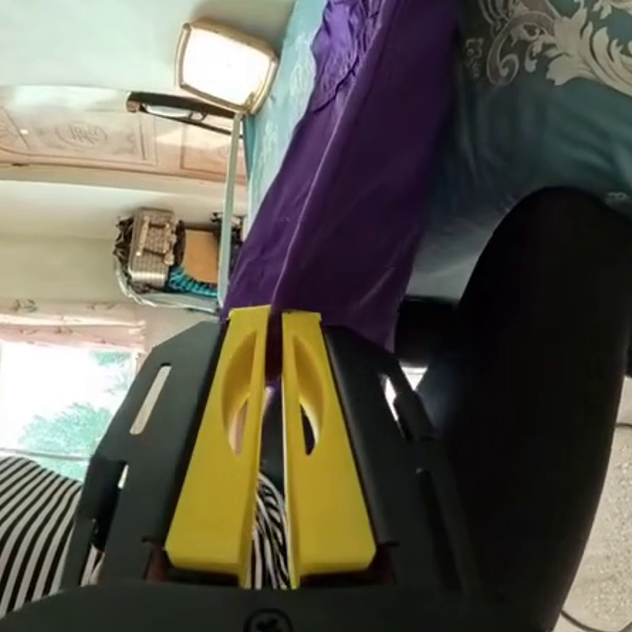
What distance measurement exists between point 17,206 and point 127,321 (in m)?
1.444

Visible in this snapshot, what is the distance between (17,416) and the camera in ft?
10.959

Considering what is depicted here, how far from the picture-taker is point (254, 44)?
4.153 ft

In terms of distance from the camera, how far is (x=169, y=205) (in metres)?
2.935

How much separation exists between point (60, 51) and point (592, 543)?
2414mm

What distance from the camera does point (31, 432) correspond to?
11.095ft

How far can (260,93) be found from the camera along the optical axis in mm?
1504

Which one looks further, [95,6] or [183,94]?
[183,94]

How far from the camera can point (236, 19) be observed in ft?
4.007

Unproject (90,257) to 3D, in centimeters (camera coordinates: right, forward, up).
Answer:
(-216.0, 340.8, 57.4)

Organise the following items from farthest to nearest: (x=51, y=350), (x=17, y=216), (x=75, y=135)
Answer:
(x=51, y=350), (x=17, y=216), (x=75, y=135)

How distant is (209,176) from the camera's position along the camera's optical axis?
2730 mm

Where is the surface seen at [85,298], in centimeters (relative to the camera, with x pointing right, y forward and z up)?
(-218.0, 337.5, 17.2)

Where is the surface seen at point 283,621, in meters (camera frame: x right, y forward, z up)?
(-0.003, 0.045, -0.042)

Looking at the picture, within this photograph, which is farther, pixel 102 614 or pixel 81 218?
pixel 81 218

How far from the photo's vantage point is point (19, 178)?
2286 millimetres

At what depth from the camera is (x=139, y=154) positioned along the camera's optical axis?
234.7cm

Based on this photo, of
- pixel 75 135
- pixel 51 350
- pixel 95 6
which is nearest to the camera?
pixel 95 6

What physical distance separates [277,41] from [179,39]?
37.6 centimetres

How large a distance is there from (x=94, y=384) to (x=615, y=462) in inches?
162.47

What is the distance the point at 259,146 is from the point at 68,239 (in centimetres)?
282.3

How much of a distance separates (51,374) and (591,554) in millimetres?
4356

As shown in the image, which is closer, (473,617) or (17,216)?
(473,617)
